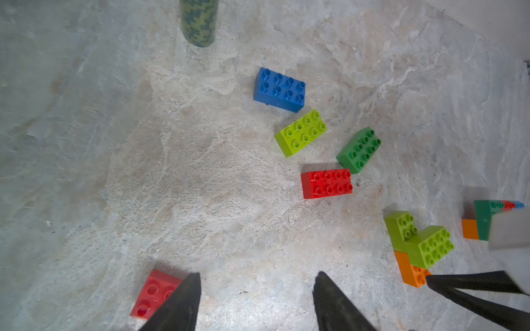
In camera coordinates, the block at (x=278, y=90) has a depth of 0.226 metres.
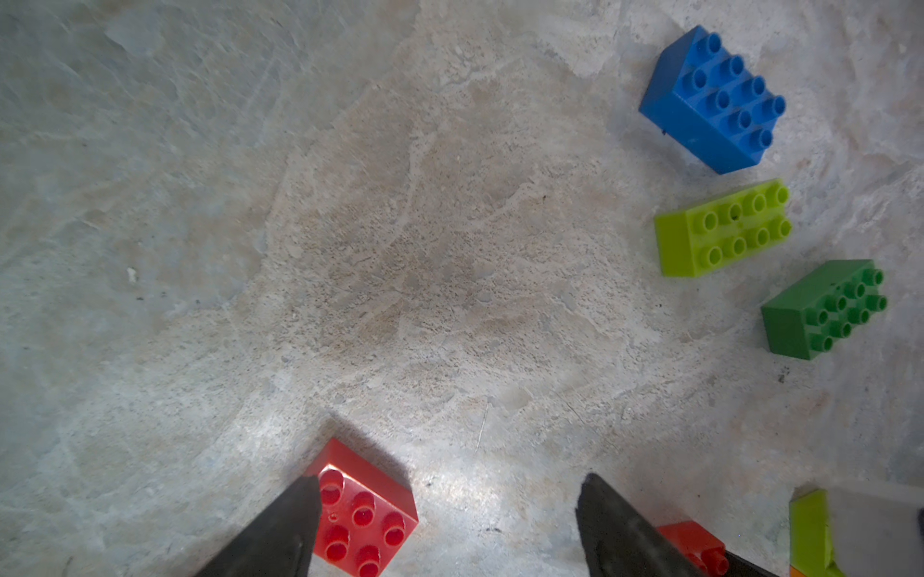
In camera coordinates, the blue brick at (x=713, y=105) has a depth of 0.146 metres.
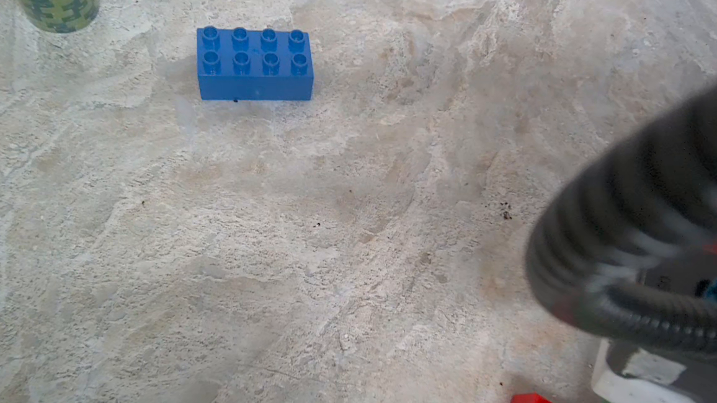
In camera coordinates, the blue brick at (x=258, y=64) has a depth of 0.226 metres.
